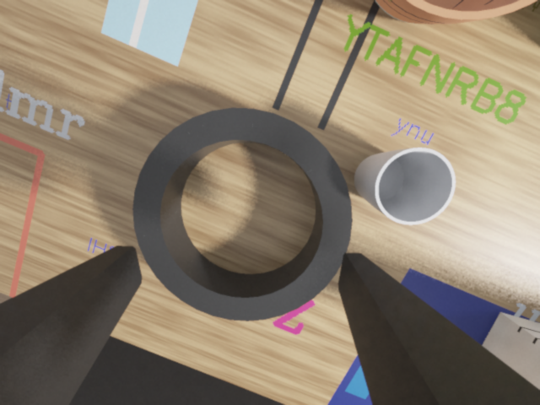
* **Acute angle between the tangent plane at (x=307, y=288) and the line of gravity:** 90°
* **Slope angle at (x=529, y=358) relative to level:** 90°
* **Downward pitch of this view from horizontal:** 78°
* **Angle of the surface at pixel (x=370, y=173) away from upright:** 3°
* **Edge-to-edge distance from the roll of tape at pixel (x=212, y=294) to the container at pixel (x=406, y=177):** 7 mm
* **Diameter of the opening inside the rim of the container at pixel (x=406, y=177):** 28 mm
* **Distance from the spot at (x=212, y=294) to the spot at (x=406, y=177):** 115 mm
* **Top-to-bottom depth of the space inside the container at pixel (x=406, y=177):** 33 mm
